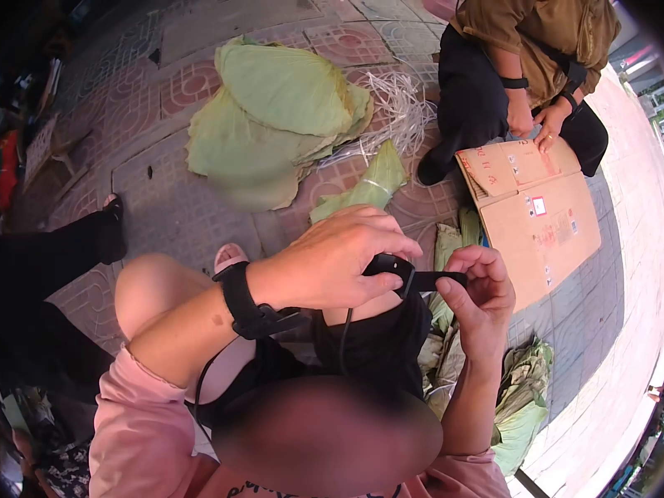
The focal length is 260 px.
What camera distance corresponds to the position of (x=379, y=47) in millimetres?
813

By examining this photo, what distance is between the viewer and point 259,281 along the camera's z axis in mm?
183

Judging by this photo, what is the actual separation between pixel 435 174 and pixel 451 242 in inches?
8.41

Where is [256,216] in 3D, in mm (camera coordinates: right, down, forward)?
(-216, -93, 705)

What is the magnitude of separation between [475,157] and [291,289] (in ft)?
1.76

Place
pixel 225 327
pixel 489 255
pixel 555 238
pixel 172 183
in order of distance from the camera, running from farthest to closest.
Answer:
pixel 172 183 → pixel 555 238 → pixel 489 255 → pixel 225 327

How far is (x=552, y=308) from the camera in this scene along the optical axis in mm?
786

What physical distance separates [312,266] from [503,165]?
1.898ft

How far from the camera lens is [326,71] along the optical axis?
2.050ft

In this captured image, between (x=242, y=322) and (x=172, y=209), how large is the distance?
28.46 inches

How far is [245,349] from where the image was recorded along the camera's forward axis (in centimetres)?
35.1

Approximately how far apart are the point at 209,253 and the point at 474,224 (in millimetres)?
790

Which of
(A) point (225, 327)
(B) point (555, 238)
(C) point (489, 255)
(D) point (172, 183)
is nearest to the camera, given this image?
(A) point (225, 327)

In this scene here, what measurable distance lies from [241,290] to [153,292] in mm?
121

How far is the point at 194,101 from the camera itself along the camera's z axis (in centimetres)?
74.1

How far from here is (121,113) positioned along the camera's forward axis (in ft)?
2.44

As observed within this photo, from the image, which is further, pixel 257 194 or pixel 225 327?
pixel 257 194

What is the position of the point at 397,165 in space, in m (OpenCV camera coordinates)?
(0.179, -0.232, 0.663)

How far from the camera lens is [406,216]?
2.426 feet

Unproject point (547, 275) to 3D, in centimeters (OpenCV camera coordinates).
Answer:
(55.4, 6.1, 48.0)

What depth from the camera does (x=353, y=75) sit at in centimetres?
77.6

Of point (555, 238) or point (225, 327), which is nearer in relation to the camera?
point (225, 327)

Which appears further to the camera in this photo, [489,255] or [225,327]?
[489,255]
